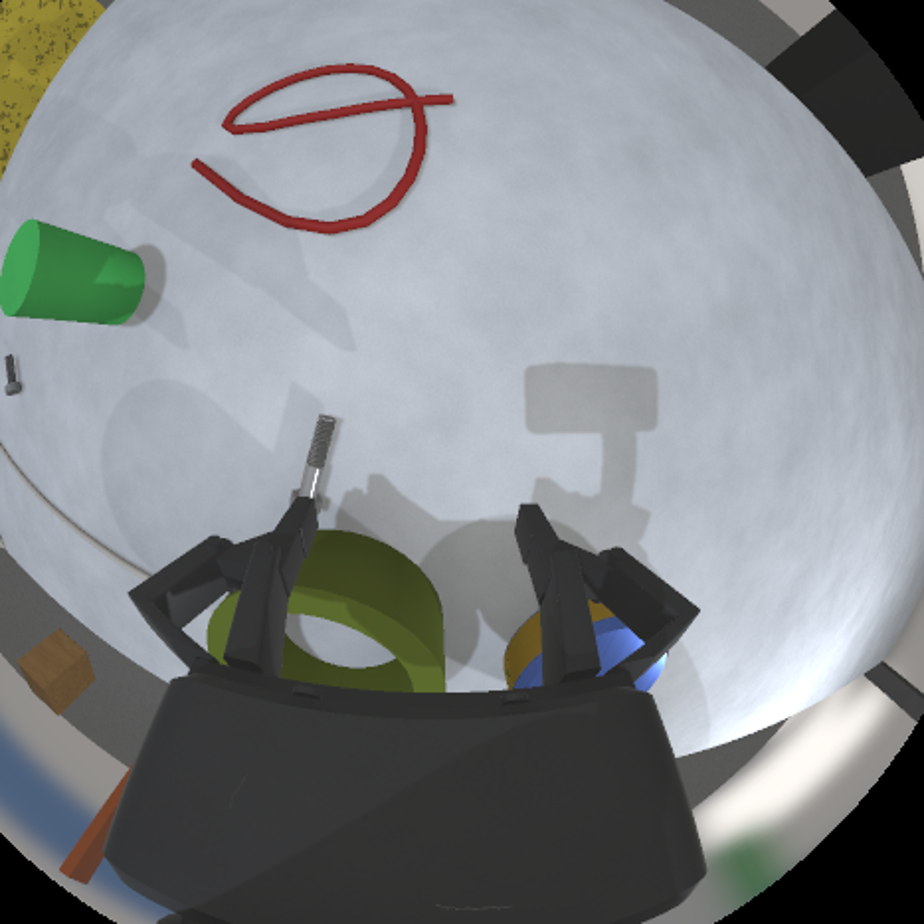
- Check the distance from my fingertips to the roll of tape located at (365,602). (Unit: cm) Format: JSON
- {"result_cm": 3.5}
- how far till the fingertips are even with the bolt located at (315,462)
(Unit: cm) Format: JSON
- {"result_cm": 3.5}
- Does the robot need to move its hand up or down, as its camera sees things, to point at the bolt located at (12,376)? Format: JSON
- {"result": "up"}
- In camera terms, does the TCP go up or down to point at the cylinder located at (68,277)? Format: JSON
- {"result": "up"}
